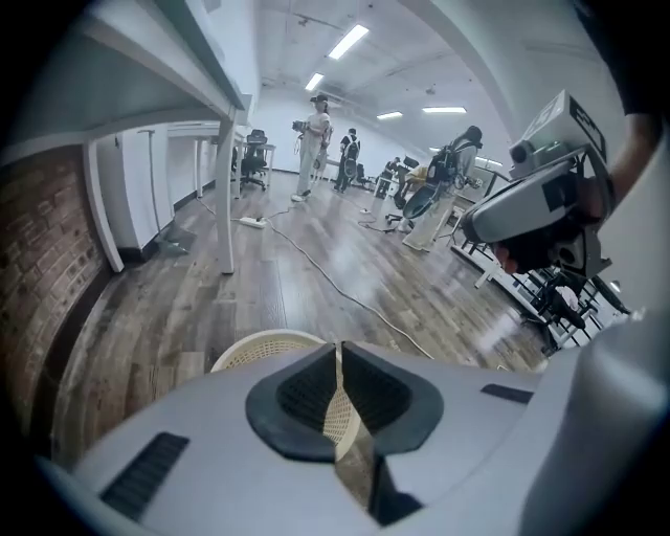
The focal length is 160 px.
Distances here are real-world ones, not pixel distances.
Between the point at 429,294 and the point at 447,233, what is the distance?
2.79 meters

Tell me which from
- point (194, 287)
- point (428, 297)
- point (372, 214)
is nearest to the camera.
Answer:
point (194, 287)

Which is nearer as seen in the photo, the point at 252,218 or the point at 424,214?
the point at 252,218

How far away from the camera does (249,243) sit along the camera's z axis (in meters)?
1.03

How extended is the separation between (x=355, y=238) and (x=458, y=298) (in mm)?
1102

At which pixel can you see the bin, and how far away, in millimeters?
(261, 352), 305 millimeters

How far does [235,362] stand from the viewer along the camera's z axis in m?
0.26

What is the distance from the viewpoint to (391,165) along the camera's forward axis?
4456 millimetres

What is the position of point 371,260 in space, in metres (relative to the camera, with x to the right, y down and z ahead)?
(0.304, -0.053, 1.270)

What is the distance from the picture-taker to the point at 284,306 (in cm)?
69.2

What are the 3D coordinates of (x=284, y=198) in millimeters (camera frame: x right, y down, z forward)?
(-733, -1015, 2191)

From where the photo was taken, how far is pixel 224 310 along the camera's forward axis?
580mm

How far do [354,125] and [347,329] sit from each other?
627.8 centimetres

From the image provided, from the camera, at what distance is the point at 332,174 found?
500.7 centimetres

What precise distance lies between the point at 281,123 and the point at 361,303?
18.629 ft

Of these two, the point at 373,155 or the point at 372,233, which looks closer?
the point at 372,233

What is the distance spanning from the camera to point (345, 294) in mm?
861

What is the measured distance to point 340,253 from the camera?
48.51 inches
